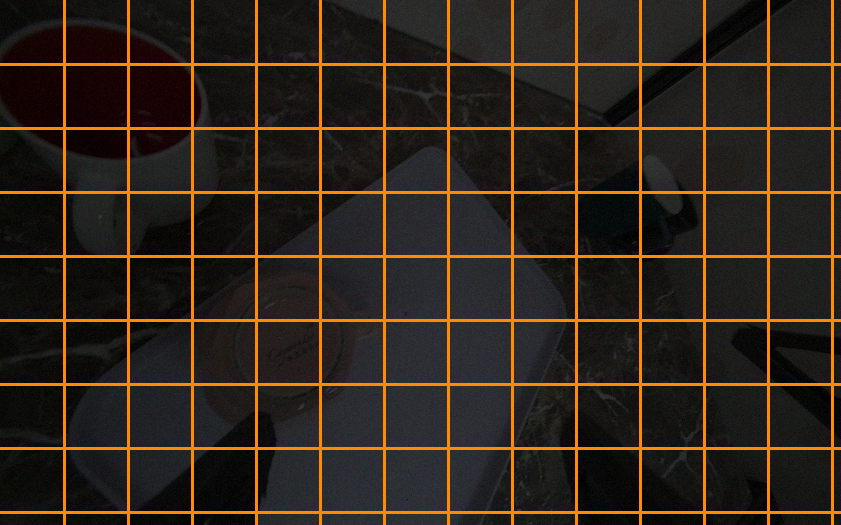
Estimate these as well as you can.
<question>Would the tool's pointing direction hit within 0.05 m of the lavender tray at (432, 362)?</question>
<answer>No.</answer>
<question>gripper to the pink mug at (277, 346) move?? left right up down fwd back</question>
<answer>0.059 m left / 0.001 m up / 0.038 m forward.</answer>
